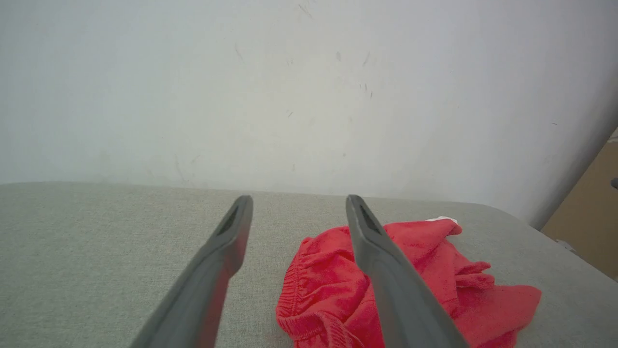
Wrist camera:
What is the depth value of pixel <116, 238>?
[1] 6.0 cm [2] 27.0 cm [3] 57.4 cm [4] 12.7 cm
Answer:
[2] 27.0 cm
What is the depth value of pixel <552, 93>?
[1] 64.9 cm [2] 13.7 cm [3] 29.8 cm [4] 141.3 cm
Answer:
[1] 64.9 cm
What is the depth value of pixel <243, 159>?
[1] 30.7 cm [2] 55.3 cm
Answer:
[2] 55.3 cm
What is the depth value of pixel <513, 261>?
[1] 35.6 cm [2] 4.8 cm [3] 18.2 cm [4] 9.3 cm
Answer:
[1] 35.6 cm
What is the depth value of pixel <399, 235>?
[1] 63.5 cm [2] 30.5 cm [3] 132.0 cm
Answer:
[2] 30.5 cm
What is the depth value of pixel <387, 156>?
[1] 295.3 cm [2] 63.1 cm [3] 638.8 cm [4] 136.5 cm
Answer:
[2] 63.1 cm
